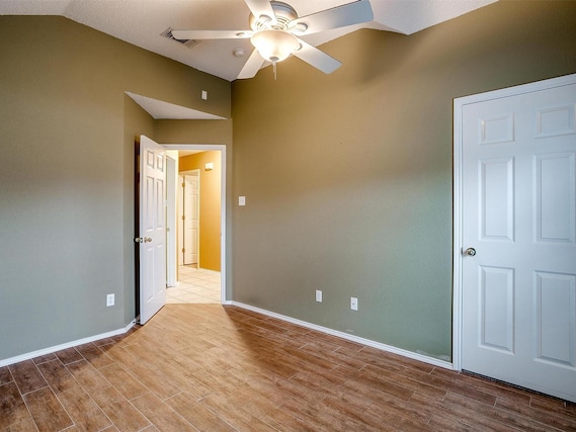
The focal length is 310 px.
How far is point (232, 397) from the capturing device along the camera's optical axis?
2.04 meters

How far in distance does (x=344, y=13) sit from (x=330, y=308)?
8.31ft

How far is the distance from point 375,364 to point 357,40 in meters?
2.91

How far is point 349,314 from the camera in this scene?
3.01m

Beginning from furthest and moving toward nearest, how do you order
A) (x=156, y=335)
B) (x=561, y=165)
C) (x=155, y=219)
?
(x=155, y=219)
(x=156, y=335)
(x=561, y=165)

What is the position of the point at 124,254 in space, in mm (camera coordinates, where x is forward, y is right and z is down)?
(3128, -1696, 398)

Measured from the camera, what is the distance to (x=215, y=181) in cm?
624

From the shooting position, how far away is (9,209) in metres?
2.41

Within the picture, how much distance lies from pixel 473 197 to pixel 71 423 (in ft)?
10.1

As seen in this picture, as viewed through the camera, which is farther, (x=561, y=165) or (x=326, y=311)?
(x=326, y=311)

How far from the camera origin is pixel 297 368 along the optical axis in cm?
243

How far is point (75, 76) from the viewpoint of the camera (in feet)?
9.01

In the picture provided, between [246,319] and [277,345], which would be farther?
[246,319]

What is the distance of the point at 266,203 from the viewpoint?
3.72 m

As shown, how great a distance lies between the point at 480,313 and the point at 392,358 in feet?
2.61

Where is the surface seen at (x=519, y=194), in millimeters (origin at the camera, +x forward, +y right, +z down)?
(2184, 1637, -150)

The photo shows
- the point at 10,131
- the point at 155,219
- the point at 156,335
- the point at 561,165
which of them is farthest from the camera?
the point at 155,219

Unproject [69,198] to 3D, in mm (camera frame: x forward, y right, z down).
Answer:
(2723, -1974, -155)

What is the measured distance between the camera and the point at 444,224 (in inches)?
97.4

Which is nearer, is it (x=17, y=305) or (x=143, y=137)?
(x=17, y=305)

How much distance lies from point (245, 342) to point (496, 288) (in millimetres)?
2156

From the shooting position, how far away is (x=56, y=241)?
2650mm

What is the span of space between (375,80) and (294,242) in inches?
71.9
